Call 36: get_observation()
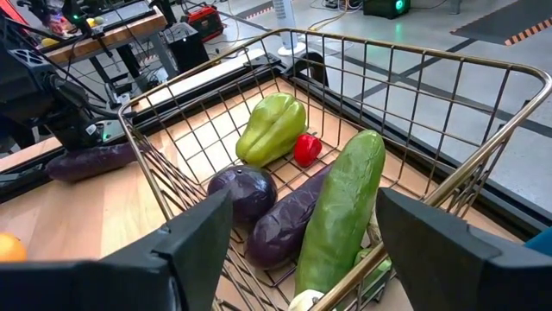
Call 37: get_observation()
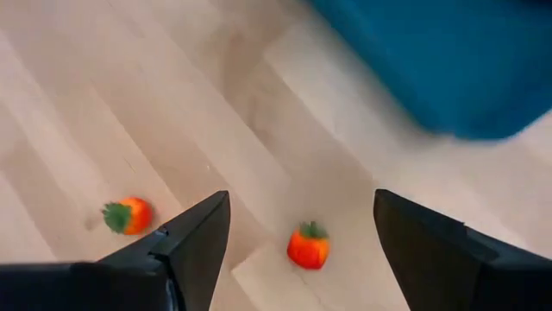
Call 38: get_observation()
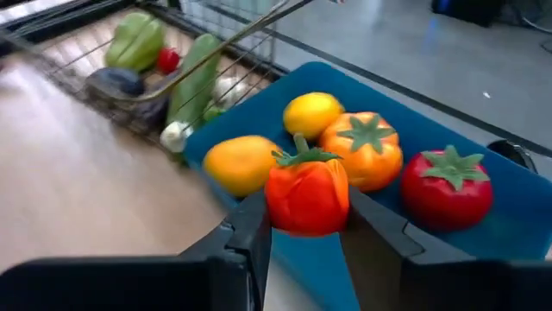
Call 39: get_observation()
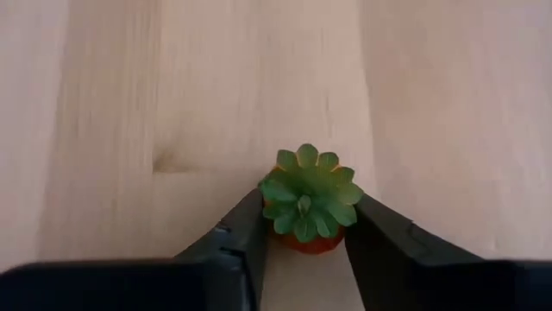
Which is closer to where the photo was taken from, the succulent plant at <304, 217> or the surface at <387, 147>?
the succulent plant at <304, 217>

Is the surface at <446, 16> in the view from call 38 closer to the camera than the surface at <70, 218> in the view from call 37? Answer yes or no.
no

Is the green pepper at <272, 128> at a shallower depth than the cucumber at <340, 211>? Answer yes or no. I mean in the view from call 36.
no

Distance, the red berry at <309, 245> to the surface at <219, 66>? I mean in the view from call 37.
about 17.0 cm

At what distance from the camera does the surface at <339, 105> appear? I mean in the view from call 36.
about 38.6 cm

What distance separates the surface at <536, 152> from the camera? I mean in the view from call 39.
about 11.8 cm

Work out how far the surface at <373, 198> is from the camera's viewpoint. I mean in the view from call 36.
about 22.0 cm

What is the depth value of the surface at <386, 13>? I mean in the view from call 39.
about 13.3 cm

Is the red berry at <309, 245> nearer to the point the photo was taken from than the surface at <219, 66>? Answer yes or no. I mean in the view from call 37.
yes

